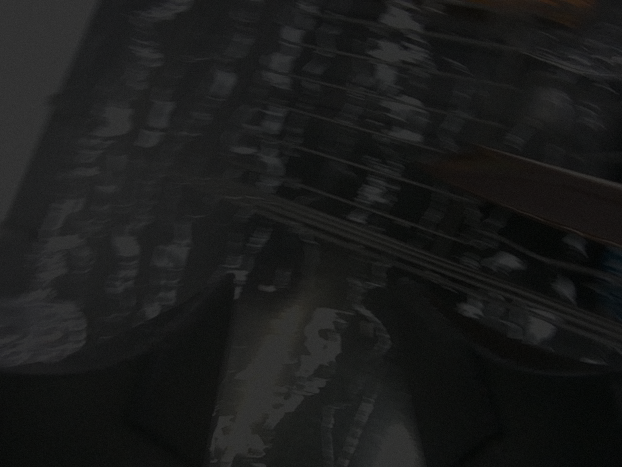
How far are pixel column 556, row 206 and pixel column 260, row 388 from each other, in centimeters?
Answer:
25.5
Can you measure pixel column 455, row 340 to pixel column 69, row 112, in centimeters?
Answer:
47.1
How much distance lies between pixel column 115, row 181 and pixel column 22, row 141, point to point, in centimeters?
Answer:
10.7
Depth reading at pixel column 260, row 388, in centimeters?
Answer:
31.7
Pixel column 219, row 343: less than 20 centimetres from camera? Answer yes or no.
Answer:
yes
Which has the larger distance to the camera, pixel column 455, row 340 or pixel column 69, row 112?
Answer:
pixel column 69, row 112
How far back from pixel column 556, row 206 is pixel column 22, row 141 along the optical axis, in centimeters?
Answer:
23.1
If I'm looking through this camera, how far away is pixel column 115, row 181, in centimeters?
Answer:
39.9
